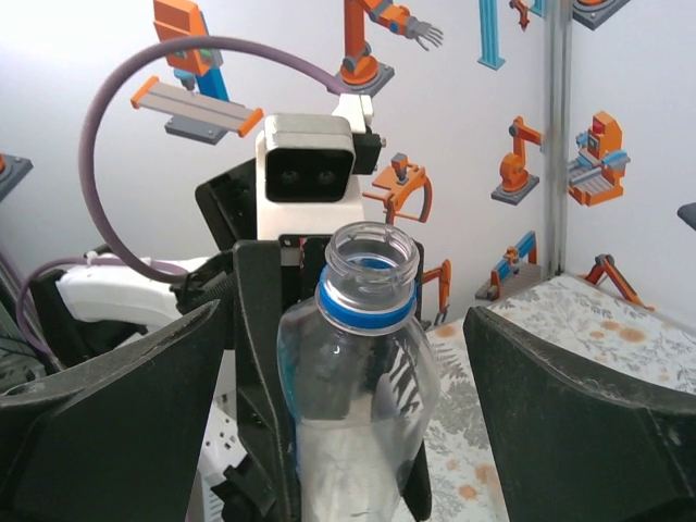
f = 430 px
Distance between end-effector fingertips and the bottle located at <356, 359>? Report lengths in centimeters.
Measured at the fingertips, my distance to the bottle located at <356, 359> is 2.0 cm.
